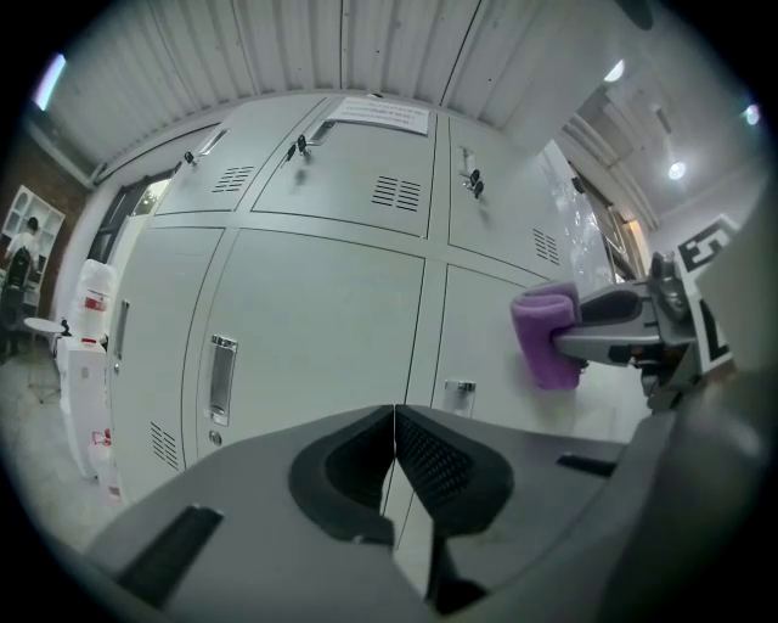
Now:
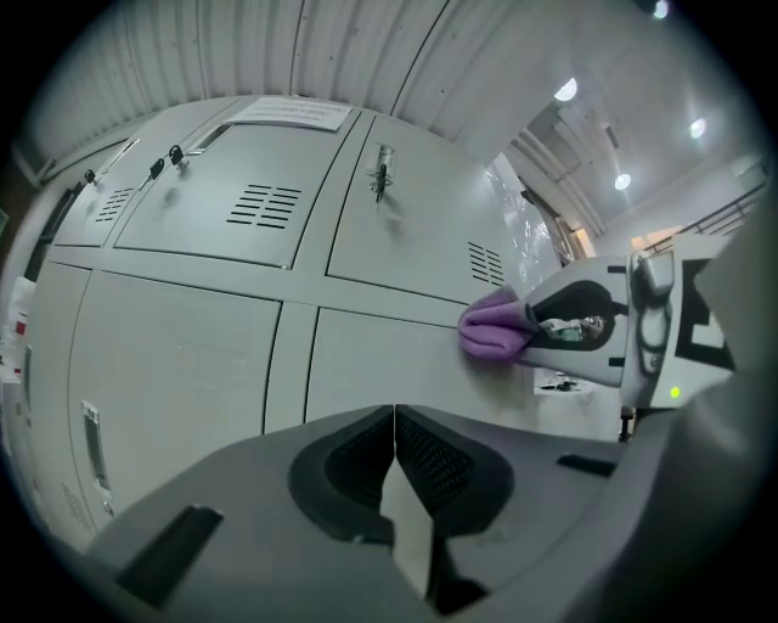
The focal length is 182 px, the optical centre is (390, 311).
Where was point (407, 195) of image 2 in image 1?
[489, 190]
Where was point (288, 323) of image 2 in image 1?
[430, 273]
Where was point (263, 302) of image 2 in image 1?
[411, 258]
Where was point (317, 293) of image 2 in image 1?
[445, 256]
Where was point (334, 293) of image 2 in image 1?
[456, 257]
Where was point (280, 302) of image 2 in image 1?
[423, 258]
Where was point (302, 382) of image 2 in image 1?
[440, 310]
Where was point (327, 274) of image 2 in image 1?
[449, 244]
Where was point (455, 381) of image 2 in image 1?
hidden
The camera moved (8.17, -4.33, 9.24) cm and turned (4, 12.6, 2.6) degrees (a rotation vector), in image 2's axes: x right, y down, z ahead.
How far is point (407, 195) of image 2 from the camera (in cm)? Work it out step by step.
In image 1: (489, 190)
Lens distortion: too large to triangulate
Depth: about 22.9 cm
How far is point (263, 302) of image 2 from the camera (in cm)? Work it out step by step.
In image 1: (411, 258)
Lens distortion: too large to triangulate
Depth: about 13.5 cm
